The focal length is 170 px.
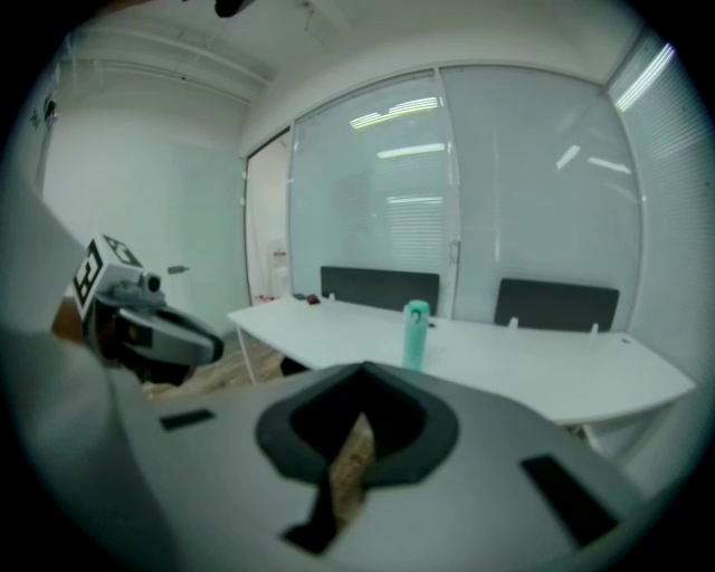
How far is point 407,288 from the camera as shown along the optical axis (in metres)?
0.905

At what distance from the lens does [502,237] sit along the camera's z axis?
0.669m

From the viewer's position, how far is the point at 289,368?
1172 millimetres

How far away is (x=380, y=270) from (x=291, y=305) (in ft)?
2.104

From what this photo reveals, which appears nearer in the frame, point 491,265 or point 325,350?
point 325,350

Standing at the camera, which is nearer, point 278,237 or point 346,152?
point 346,152

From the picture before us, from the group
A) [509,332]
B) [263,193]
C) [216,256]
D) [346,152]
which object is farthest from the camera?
[263,193]

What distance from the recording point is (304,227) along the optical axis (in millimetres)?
1251

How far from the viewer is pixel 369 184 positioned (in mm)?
956

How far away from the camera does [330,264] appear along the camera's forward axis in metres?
1.178

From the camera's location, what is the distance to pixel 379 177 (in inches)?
36.12

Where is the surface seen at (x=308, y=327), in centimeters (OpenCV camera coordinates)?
(-25.2, 22.7, 77.4)

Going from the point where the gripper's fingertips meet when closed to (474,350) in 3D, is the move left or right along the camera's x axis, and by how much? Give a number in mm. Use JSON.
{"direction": "right", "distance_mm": 444}

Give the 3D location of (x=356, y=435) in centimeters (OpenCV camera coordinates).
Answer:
(-2.7, 98.0, 84.4)

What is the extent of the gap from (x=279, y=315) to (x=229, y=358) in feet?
4.222

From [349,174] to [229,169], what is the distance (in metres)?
1.706

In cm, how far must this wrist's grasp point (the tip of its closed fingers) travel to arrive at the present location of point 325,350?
55.1

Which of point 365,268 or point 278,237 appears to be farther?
point 278,237

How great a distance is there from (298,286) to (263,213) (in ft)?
5.069

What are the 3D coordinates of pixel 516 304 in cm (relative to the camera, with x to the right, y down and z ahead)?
(75.9, 11.6, 64.3)

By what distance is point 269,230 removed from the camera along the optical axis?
2.186m

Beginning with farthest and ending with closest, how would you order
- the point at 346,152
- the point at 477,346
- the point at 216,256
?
the point at 216,256, the point at 346,152, the point at 477,346

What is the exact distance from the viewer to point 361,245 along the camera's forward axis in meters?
1.042

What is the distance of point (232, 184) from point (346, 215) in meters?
1.702

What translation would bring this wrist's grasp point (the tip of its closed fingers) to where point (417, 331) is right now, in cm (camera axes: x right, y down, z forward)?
(15.6, 8.1, 31.6)

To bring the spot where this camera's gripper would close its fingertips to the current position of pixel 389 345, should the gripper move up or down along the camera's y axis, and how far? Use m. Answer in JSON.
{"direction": "down", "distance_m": 0.201}

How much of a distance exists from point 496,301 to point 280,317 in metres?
1.161
